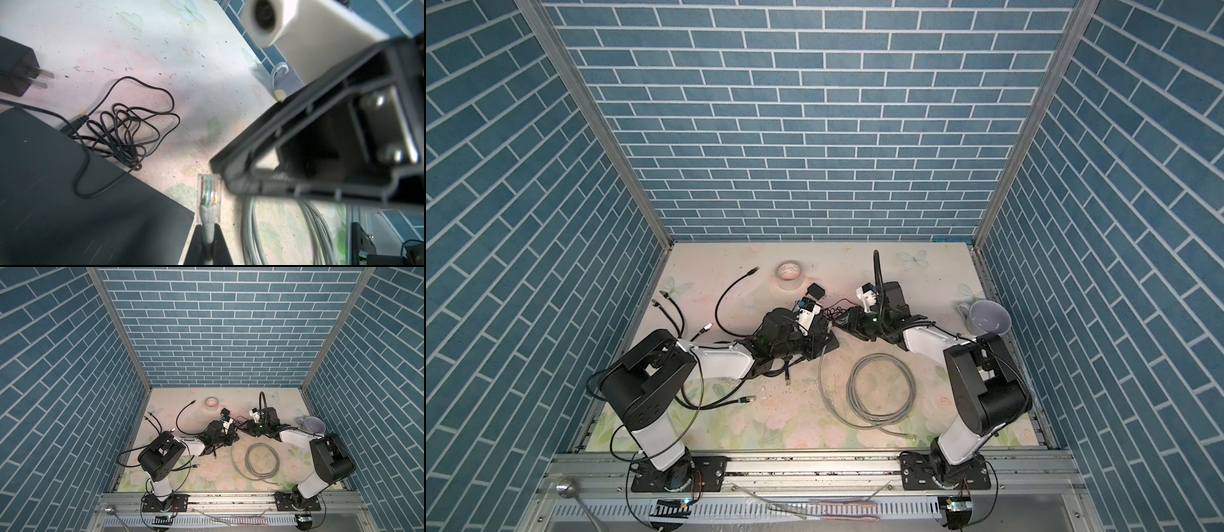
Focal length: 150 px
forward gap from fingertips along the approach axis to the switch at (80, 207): 1.3 centimeters
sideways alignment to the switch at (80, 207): left by 8.6 centimeters
